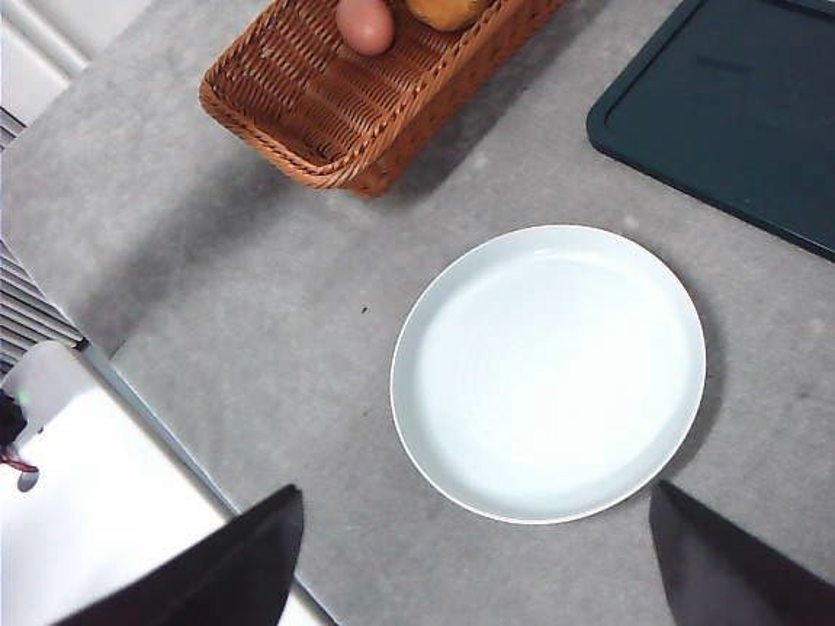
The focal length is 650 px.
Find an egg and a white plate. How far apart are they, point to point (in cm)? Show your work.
Egg: pixel (366, 37), depth ≈ 50.4 cm
White plate: pixel (546, 371), depth ≈ 39.1 cm
Gap in the image plane ≈ 28.2 cm
Depth gap = 50.4 − 39.1 = 11.3 cm
Total distance = √(gap in the image plane² + depth gap²) = √(28.2² + 11.3²) = 30.4 cm
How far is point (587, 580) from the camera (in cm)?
34.1
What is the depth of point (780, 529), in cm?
32.3
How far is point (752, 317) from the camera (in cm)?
36.9
